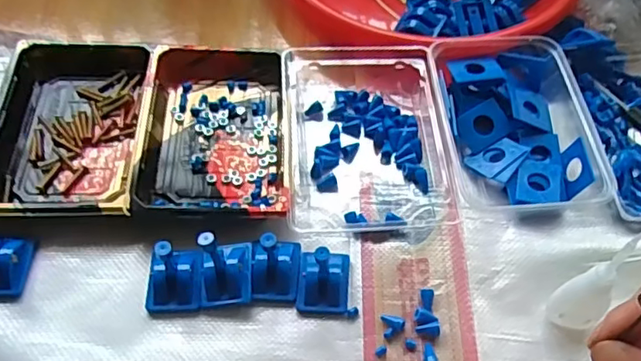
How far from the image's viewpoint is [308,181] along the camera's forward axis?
0.444 meters

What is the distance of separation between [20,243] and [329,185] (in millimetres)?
215

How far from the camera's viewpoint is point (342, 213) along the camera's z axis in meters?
0.425

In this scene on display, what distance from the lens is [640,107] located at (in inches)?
18.96

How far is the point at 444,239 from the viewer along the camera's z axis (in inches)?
16.23

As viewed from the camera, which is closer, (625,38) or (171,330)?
(171,330)

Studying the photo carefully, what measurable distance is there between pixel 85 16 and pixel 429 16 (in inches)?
12.32

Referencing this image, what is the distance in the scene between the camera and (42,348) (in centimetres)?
37.3

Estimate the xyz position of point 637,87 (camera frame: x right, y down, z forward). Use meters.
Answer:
(0.279, -0.080, 0.492)

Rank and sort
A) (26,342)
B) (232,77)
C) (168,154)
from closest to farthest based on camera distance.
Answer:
(26,342) < (168,154) < (232,77)

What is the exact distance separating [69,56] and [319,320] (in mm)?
308

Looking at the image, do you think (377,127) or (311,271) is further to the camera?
(377,127)

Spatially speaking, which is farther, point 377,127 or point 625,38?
point 625,38

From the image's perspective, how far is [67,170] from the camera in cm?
45.1

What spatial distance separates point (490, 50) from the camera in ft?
1.584

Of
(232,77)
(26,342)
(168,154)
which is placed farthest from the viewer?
(232,77)

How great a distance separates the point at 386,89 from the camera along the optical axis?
0.507m

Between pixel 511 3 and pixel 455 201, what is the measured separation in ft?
0.760

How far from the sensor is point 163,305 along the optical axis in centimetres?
38.3

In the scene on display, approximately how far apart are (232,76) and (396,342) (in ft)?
0.878

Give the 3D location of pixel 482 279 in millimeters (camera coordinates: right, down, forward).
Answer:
(115, 70, 393)

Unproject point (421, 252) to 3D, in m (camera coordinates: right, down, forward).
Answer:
(0.073, 0.052, 0.406)

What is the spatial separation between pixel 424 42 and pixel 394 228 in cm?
16.5
